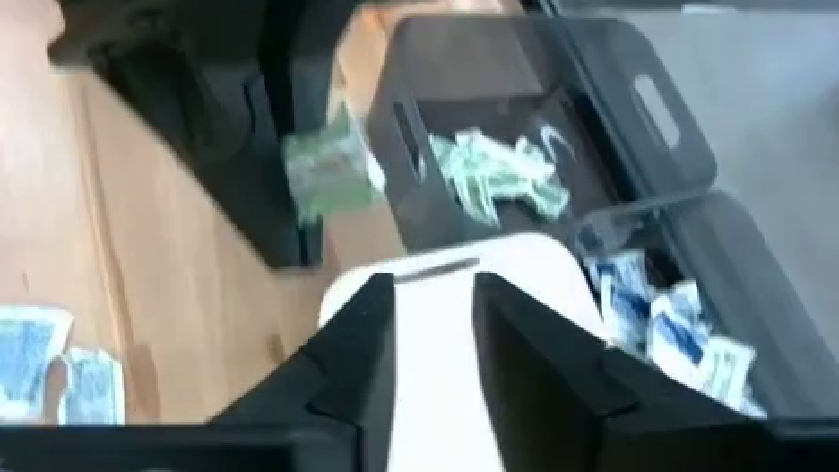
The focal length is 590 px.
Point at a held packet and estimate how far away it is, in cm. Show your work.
Location: (327, 174)
Edge pixels: (288, 184), (368, 149)
Size in the image = √((368 - 288)² + (184 - 149)²) = 87 px
Physical size ≈ 2.3 cm
Depth = focal length · physical size / size in the image = 590 · 2.3 / 87 = 15.6 cm
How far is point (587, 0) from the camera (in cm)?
200.1
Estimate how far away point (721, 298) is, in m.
0.367
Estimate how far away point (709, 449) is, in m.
0.042
